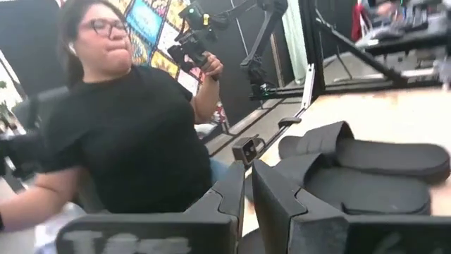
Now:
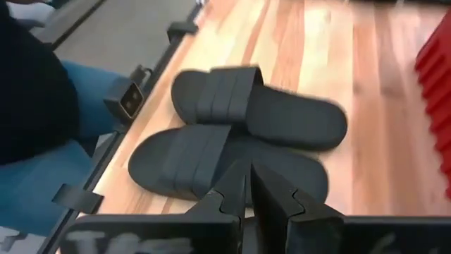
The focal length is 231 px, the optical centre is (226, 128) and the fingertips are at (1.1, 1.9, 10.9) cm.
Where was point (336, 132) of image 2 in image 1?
[436, 162]
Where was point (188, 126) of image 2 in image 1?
[283, 159]
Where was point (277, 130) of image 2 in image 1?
[370, 163]
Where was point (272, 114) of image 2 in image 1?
[364, 154]
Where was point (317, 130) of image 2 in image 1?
[414, 162]
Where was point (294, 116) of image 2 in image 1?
[387, 154]
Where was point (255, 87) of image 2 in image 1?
[345, 138]
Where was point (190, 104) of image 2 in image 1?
[291, 151]
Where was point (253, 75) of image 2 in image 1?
[340, 125]
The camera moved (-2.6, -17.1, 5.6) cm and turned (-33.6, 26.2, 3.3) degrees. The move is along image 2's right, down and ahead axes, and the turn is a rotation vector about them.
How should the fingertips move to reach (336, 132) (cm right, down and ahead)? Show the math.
In image 1: (436, 162)
Lens distortion: small
With the camera's turn undone = (436, 162) rotated by (33.6, -26.2, -3.3) degrees = (299, 18)
Shift in y = 18 - 132 = -114 px
Pixels from centre = 18 - 128 = -110 px
Depth = (focal length * move down - pixels from centre * move ahead) / shift = (231 * (-17.1) - (-110) * 5.6) / (-114) = (-3950.1 - (-616)) / (-114) = -3334.1 / (-114) = 29.2 cm
Right of the camera: about 14.1 cm
Down from the camera: about 0.5 cm
From the fingertips = (right, down, depth) - fingertips = (14.1, 0.5, 29.2) - (1.1, 1.9, 10.9) = (13.0, -1.4, 18.3) cm
Between the fingers? no
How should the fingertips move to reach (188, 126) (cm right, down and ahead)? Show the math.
In image 1: (283, 159)
Lens distortion: small
With the camera's turn undone = (283, 159) rotated by (33.6, -26.2, -3.3) degrees = (170, 13)
Shift in y = 13 - 126 = -113 px
Pixels from centre = 13 - 128 = -115 px
Depth = (focal length * move down - pixels from centre * move ahead) / shift = (231 * (-17.1) - (-115) * 5.6) / (-113) = (-3950.1 - (-644)) / (-113) = -3306.1 / (-113) = 29.3 cm
Right of the camera = (x - centre x) * depth / focal length = (188 - 226) * 29.3 / 231 = -4.8 cm
Down from the camera = (y - centre y) * depth / focal length = (126 - 128) * 29.3 / 231 = -0.3 cm
From the fingertips = (right, down, depth) - fingertips = (-4.8, -0.3, 29.3) - (1.1, 1.9, 10.9) = (-5.9, -2.2, 18.4) cm
Between the fingers? no
